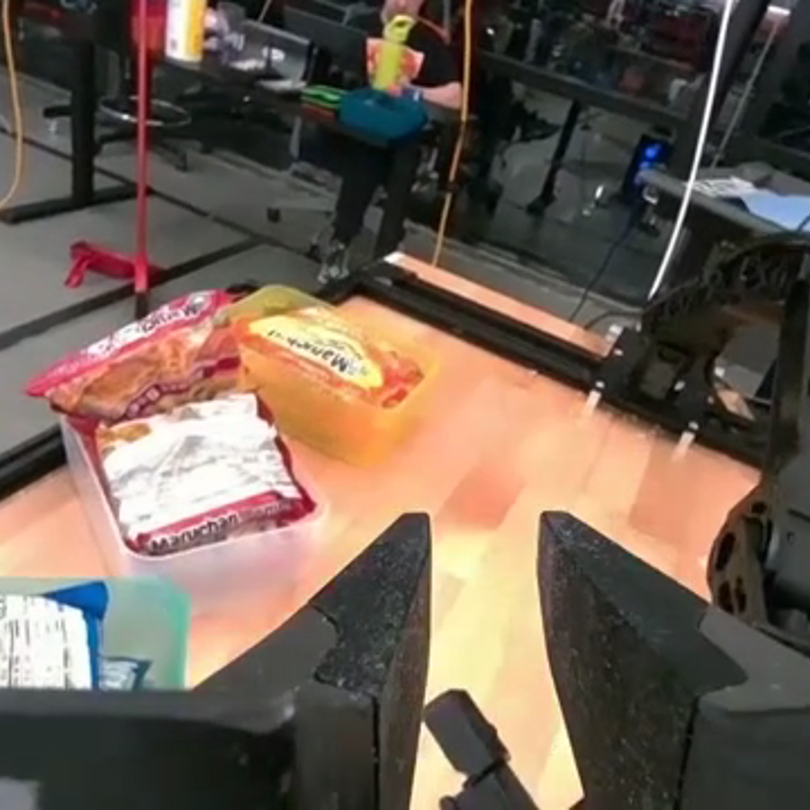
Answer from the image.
[request] Relative to the camera, what is the 3D location of the packet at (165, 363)? Give three values in centimetres along the axes x right, y down, z forward.
[reply] -15.6, -3.0, 45.5
